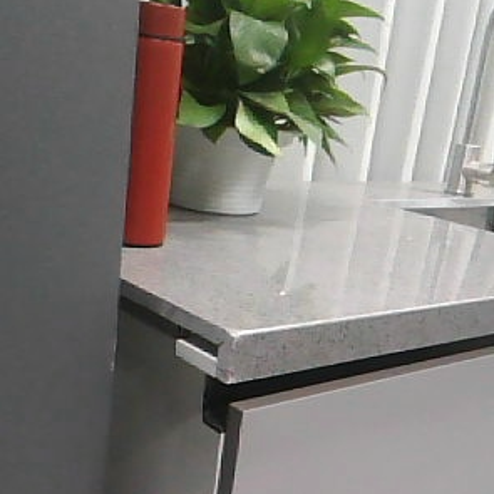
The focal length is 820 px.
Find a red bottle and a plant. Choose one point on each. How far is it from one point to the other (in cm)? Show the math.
Red bottle: at (158, 66), depth ≈ 77.4 cm
Plant: at (270, 34), depth ≈ 92.0 cm
Gap across the image ≈ 14.3 cm
Depth gap = 92.0 - 77.4 = 14.6 cm
Straight-line distance = sqrt(gap across the image^2 + depth gap^2) = sqrt(14.3^2 + 14.6^2) = 20.4 cm
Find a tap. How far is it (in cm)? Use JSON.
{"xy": [468, 171], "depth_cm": 156.2}
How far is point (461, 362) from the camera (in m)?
0.836
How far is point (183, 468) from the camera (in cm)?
70.9
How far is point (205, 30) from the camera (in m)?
0.942
